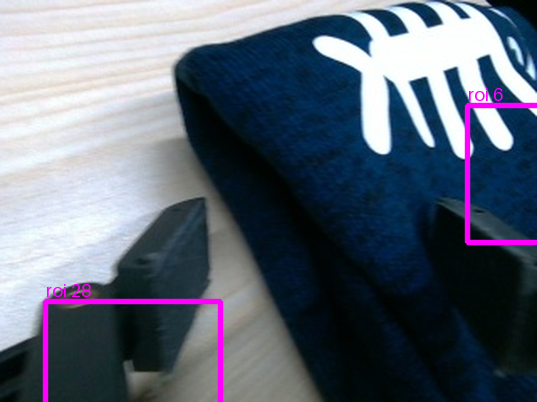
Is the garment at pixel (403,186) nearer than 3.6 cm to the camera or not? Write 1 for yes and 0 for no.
0
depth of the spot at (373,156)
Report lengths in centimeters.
9.1 cm
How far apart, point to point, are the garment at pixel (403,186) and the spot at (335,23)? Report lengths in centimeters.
5.7 cm
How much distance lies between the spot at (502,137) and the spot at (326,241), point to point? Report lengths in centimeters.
8.4 cm
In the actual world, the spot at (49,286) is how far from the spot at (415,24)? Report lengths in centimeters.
13.7 cm
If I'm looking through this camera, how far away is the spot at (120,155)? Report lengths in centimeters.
11.8 cm
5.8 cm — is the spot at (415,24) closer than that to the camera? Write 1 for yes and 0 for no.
0
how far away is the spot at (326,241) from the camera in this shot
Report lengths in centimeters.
9.5 cm
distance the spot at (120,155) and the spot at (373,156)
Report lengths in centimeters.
7.8 cm
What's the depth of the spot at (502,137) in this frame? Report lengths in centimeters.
12.7 cm
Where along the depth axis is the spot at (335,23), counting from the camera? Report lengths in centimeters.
10.9 cm
